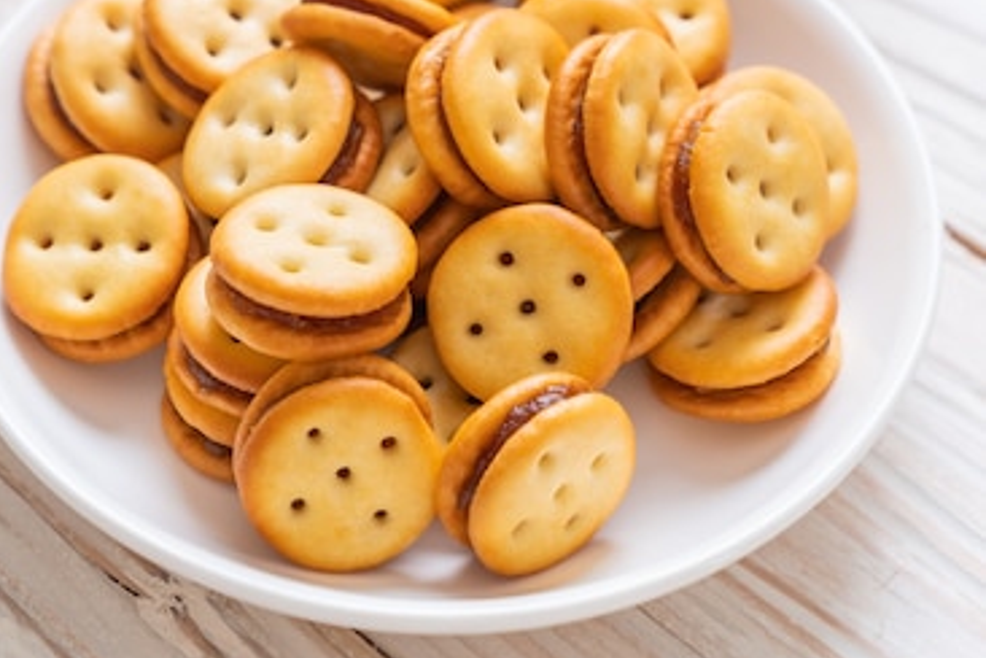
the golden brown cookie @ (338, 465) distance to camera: 56.0 cm.
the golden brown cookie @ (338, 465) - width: 3.8 cm.
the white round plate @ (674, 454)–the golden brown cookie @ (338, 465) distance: 7.0 cm.
